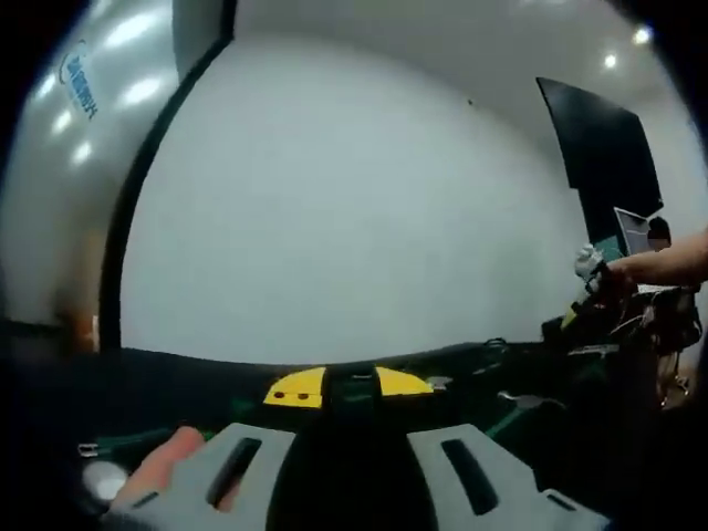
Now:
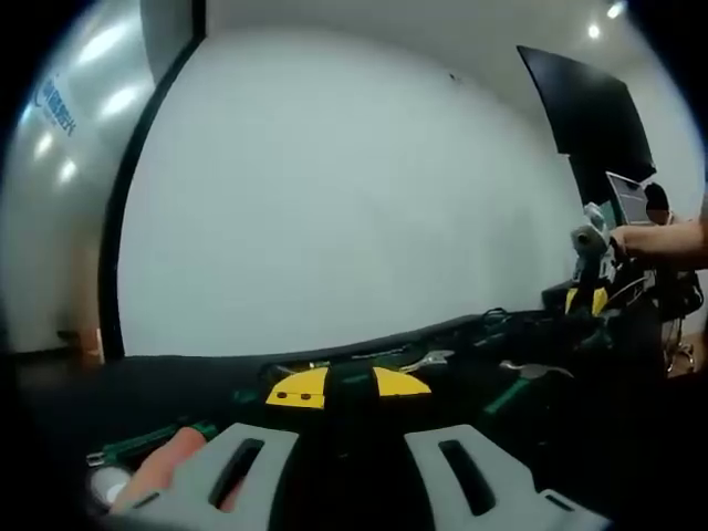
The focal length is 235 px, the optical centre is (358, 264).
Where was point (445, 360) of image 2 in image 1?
[444, 386]
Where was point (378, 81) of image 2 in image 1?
[399, 103]
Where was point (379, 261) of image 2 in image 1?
[385, 283]
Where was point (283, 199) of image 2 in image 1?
[296, 212]
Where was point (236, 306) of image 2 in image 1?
[238, 313]
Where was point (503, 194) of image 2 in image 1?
[511, 226]
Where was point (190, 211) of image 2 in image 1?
[203, 212]
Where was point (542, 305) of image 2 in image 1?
[542, 337]
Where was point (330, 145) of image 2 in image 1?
[347, 163]
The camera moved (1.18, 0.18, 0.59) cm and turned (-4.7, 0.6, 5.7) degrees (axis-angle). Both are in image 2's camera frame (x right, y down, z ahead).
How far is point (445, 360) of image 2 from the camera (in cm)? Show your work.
Match in image 1: (444, 386)
Lens distortion: too large to triangulate
Depth ≈ 28.0 cm
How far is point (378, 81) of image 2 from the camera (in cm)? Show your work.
Match in image 1: (399, 103)
Lens distortion: too large to triangulate
Depth ≈ 90.8 cm
